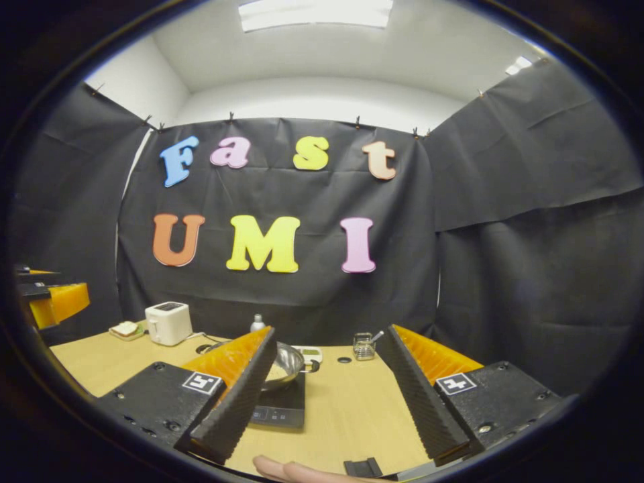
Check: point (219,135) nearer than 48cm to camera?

nope

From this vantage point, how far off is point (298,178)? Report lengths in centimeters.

approx. 113.1cm

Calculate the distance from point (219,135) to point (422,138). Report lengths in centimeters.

approx. 133.7cm

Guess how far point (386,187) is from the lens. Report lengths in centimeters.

approx. 112.3cm

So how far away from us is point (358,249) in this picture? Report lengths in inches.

approx. 41.4in

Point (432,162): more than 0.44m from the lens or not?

yep

